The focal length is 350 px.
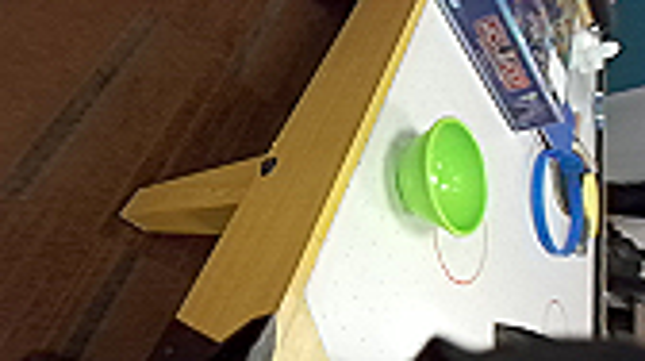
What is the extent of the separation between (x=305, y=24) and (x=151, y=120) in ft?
2.38

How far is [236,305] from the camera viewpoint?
0.26 m

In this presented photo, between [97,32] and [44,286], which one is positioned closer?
[44,286]

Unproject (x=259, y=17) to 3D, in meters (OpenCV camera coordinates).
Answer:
(-0.223, -0.577, 1.228)

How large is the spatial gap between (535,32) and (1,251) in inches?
41.85

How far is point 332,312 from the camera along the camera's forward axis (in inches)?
11.22

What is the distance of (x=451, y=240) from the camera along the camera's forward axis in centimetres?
41.9

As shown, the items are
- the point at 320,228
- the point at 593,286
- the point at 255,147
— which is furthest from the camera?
the point at 255,147

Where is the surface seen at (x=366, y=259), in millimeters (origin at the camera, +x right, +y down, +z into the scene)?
(41, 72, 319)

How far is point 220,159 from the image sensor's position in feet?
3.49

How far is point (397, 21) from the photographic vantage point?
15.24 inches

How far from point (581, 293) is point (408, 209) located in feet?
1.91

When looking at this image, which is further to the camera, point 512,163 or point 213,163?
point 213,163

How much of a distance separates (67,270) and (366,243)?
799 millimetres

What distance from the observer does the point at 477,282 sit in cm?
44.8

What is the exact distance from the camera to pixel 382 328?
322mm

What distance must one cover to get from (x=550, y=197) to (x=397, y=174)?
0.47 metres

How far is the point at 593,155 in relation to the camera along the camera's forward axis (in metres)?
0.89

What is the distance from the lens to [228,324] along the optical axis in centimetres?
25.3

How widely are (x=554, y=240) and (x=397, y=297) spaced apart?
470 millimetres

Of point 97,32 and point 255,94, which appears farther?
point 255,94

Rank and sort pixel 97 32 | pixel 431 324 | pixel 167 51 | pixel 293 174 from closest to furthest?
pixel 293 174 < pixel 431 324 < pixel 97 32 < pixel 167 51

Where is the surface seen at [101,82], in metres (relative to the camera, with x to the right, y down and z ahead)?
(-0.562, -0.250, 0.887)
